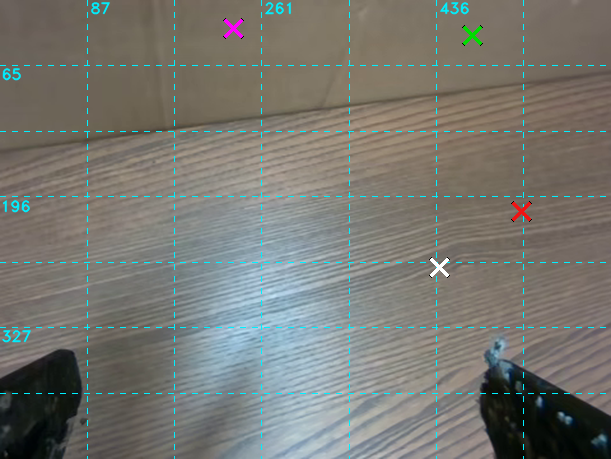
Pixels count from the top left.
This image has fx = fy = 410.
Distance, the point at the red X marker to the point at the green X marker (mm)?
172
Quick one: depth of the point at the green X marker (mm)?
354
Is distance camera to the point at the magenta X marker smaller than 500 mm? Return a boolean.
true
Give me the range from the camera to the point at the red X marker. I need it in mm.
412
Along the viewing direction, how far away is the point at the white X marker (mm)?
374
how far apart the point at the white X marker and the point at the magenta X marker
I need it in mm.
257
